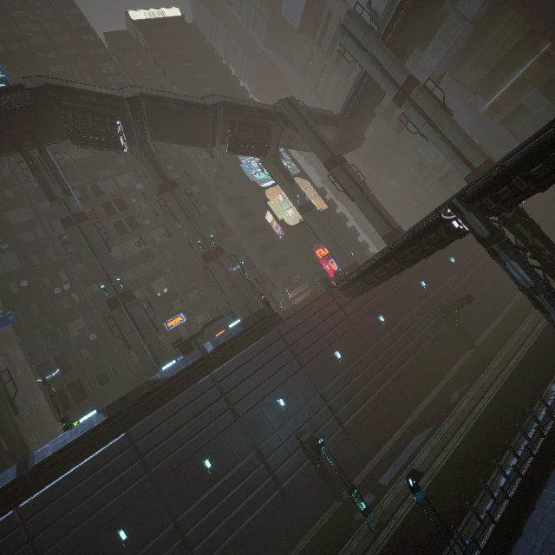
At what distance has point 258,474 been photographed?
18.4 m

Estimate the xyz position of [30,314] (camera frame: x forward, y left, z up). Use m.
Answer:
(26.75, 23.78, -3.55)

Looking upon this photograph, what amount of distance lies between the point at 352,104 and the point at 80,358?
125ft

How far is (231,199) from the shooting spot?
4197 centimetres

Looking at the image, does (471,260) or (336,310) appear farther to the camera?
(471,260)

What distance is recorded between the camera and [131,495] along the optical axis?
1644 cm

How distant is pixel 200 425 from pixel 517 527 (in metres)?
16.5

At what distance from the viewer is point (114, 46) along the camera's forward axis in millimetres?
46438

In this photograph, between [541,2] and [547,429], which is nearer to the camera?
[547,429]

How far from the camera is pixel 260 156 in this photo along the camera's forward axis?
3069cm

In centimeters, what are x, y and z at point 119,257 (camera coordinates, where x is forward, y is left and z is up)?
(3234, 1845, 227)

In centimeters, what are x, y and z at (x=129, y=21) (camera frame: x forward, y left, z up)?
(4597, 2449, 4245)

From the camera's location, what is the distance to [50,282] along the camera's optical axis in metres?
29.6

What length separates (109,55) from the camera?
40844mm

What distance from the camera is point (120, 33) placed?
4791 centimetres

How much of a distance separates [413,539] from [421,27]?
36803 mm

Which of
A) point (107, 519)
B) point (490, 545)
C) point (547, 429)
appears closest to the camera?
point (490, 545)

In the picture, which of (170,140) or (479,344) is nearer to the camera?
(479,344)

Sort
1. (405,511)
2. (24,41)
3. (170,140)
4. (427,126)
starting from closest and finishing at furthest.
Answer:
(405,511) → (427,126) → (170,140) → (24,41)

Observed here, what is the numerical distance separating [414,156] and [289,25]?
136ft

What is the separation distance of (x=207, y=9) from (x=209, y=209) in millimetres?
71328

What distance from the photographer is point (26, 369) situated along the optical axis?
38812 millimetres

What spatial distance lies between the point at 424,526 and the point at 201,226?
27.5 metres
